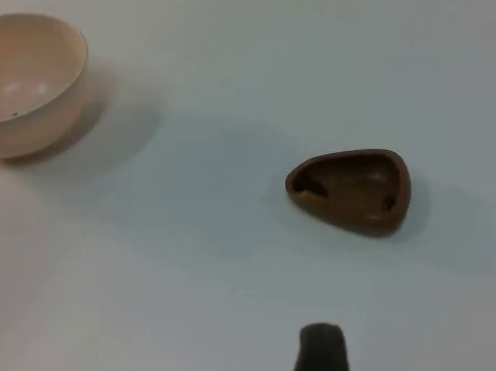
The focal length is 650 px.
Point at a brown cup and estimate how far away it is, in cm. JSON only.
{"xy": [351, 190], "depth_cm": 50.1}
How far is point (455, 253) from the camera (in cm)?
46.4
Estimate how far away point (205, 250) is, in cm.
47.8
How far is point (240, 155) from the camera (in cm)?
54.1
